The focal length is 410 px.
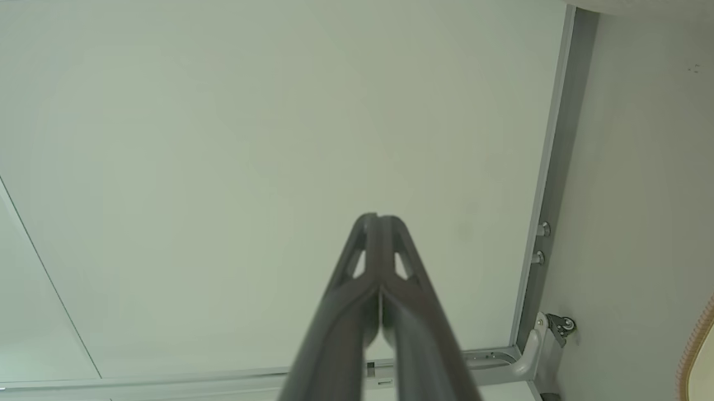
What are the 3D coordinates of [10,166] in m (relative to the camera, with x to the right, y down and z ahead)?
(-0.730, -0.071, 0.845)

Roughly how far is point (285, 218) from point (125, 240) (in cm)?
37.4

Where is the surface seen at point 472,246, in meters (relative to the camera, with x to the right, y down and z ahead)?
(0.285, 0.114, 0.985)

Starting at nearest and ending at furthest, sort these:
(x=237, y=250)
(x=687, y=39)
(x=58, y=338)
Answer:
(x=687, y=39) → (x=237, y=250) → (x=58, y=338)

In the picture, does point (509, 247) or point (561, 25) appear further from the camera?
point (509, 247)

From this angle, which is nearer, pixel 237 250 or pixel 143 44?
pixel 143 44

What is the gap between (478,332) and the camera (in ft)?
3.66

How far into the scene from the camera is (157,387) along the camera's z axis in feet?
3.68

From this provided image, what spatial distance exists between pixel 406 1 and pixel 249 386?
102.7 centimetres

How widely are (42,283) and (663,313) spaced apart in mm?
1319

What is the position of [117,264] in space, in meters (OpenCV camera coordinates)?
(-0.568, 0.153, 0.967)

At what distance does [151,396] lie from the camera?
43.53 inches

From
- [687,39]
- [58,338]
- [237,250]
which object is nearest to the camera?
[687,39]

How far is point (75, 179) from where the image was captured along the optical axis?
0.86 meters

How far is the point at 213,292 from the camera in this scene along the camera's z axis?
3.331 ft

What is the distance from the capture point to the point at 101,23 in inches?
28.64

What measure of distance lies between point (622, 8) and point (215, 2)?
0.65 m

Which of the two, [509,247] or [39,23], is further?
[509,247]

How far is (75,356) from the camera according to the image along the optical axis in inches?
43.20

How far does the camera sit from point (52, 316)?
1.03m

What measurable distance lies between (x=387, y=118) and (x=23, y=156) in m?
0.76

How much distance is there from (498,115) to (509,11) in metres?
0.20

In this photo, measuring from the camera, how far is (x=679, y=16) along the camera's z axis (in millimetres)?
253
